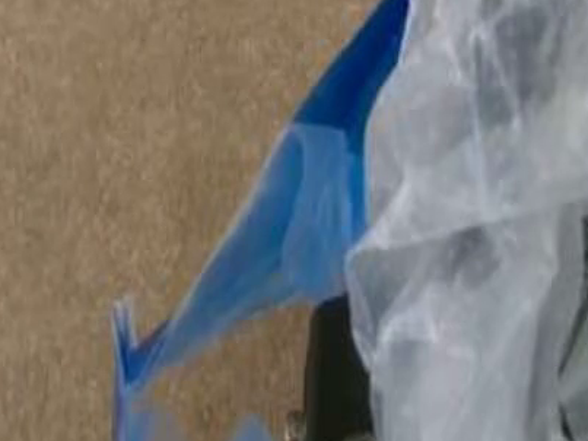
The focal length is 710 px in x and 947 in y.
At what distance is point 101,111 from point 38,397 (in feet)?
0.426

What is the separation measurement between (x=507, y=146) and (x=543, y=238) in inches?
0.45

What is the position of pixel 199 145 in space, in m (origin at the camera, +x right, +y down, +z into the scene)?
(-0.054, -0.032, 0.423)

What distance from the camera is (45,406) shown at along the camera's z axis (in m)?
0.377

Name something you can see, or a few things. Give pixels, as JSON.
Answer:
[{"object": "liner", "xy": [473, 343]}]

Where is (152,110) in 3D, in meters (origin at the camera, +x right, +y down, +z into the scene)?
(-0.082, -0.048, 0.429)

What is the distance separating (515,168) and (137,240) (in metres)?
0.326

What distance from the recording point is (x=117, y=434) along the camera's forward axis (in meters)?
0.364

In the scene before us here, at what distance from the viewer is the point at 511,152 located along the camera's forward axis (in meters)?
0.103

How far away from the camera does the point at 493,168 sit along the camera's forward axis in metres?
0.103

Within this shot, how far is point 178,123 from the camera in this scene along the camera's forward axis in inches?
16.80

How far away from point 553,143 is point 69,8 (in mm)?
400

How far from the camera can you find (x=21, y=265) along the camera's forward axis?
0.401m

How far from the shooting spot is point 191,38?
44.5 centimetres

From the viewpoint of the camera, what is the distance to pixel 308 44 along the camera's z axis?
0.445 metres
